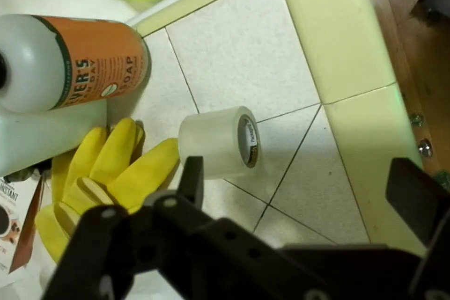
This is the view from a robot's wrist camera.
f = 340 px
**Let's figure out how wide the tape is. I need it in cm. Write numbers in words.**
Seven centimetres

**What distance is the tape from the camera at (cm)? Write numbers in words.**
Twenty-six centimetres

